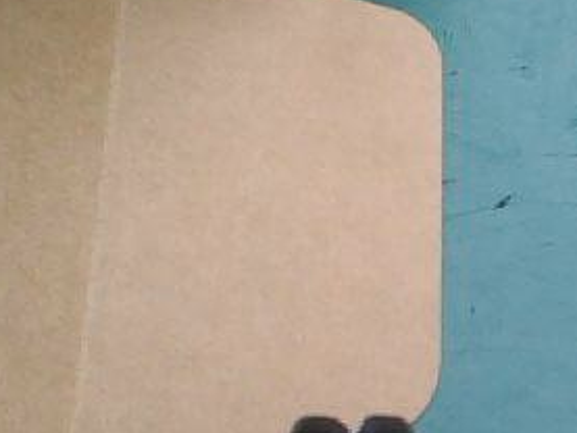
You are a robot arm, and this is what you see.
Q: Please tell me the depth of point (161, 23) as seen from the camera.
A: 0.308 metres
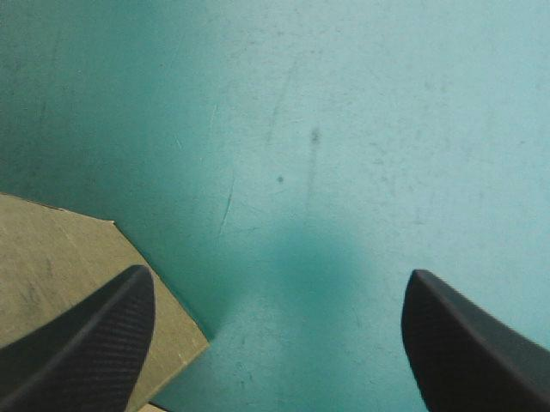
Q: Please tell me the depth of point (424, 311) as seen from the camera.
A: 0.106 metres
